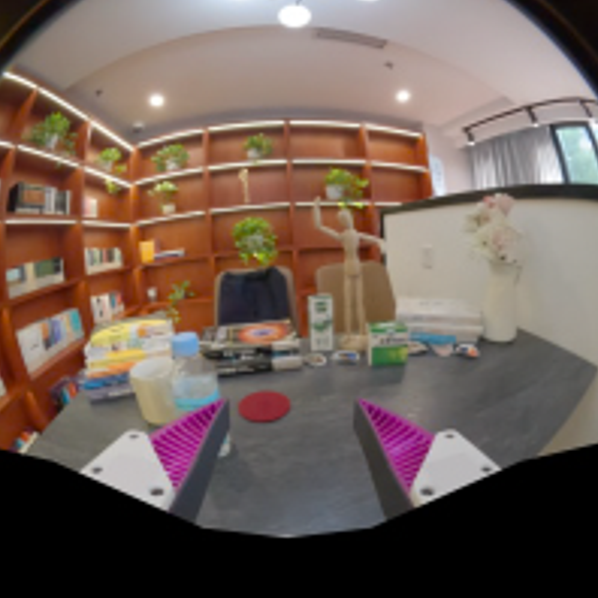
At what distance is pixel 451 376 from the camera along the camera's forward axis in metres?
0.445

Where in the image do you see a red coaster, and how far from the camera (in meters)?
(264, 409), 0.406 meters

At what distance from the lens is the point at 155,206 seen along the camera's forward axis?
2286 mm

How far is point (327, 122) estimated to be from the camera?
88.17 inches

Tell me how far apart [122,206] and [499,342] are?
3.035m

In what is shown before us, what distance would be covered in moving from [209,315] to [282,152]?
1.809 meters

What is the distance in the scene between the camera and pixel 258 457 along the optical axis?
299 mm

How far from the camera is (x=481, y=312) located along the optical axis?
59.3 cm

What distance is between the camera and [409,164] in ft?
8.021

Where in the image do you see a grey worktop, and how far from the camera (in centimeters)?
(463,403), 35.3 centimeters

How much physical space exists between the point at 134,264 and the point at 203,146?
1.338 metres

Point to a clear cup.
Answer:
(155, 388)

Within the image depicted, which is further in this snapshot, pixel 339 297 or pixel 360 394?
pixel 339 297

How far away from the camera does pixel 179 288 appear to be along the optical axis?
238.6cm

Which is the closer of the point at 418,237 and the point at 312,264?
the point at 418,237

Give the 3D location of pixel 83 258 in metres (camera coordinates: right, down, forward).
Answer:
(-1.502, -0.285, 1.357)

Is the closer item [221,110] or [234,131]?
[221,110]

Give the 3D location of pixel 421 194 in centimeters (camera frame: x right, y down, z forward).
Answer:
(142.9, -120.1, 265.5)

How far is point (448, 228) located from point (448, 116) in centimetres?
236.3

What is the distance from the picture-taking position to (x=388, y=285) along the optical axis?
1.312 m
